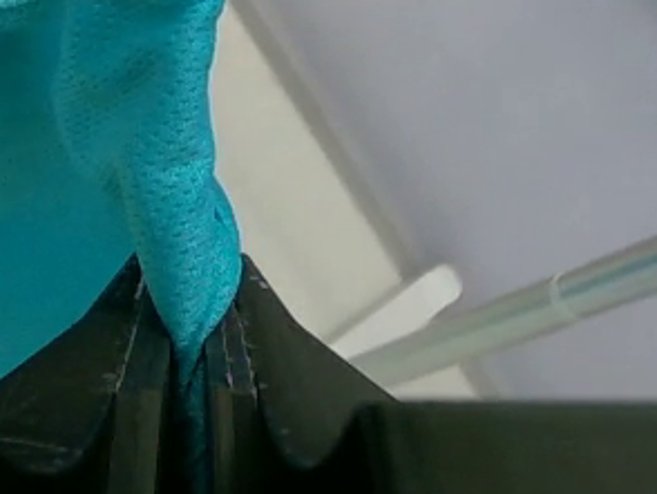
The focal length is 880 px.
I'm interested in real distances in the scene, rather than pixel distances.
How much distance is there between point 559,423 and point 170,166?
0.249ft

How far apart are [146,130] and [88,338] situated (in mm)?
26

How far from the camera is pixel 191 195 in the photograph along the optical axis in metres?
0.105

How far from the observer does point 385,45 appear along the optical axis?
66.4 centimetres

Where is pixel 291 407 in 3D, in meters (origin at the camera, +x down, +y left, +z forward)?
(0.014, 0.004, 0.080)

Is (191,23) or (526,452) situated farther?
(191,23)

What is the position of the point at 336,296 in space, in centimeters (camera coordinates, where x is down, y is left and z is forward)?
(3.5, -0.4, 66.9)

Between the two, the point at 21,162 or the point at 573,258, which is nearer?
the point at 21,162

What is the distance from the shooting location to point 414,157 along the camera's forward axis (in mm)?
697

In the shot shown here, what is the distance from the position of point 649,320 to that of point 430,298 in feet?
0.488

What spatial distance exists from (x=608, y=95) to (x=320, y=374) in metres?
0.530

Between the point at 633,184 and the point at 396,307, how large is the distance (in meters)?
0.185

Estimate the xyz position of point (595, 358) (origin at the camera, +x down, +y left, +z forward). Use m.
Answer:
(0.078, -0.188, 0.681)

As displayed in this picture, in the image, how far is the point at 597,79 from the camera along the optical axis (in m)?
0.578

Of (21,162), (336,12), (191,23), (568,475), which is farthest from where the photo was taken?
(336,12)

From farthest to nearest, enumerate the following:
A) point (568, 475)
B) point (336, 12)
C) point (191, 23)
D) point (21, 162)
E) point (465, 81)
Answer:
1. point (336, 12)
2. point (465, 81)
3. point (21, 162)
4. point (191, 23)
5. point (568, 475)

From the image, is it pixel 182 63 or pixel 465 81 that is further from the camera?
pixel 465 81

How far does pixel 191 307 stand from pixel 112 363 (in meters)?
0.016

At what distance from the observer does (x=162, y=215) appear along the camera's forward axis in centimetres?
10.5

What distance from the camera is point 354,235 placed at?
0.698 m

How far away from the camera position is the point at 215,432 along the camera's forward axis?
8.6 cm

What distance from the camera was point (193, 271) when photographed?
0.346 feet

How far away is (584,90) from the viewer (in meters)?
0.586
